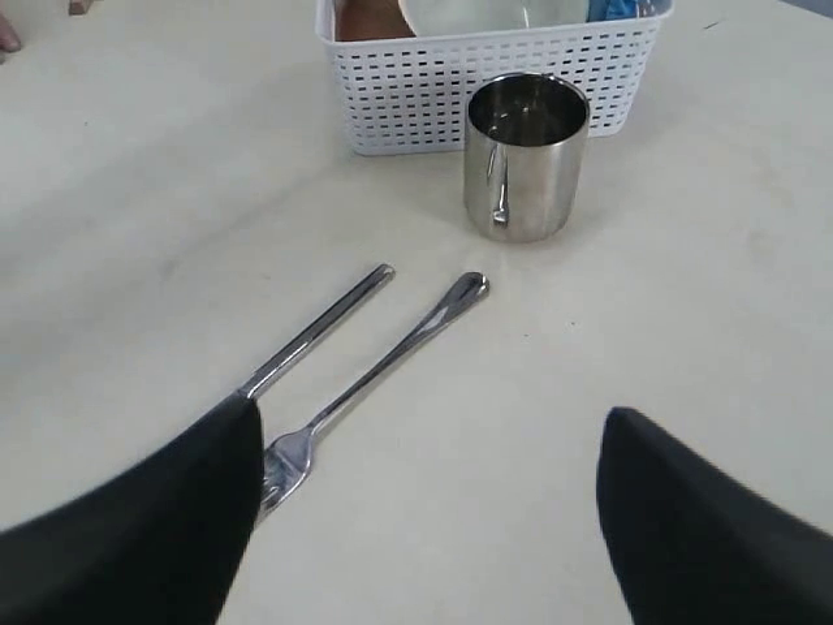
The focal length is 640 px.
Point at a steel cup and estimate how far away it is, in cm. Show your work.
Position in the image: (523, 155)
Edge pixels: (519, 242), (530, 73)
Size in pixels = sqrt((530 - 519)^2 + (242 - 73)^2) = 169 px
Actual size ≈ 9.7 cm
Depth = focal length * actual size / size in pixels = 640 * 9.7 / 169 = 36.7 cm
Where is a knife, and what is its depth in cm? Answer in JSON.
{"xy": [314, 332], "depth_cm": 36.2}
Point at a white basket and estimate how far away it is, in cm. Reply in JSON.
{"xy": [469, 78], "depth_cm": 39.5}
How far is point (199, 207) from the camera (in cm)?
43.3
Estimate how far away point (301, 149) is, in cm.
46.5
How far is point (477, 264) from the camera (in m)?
0.388
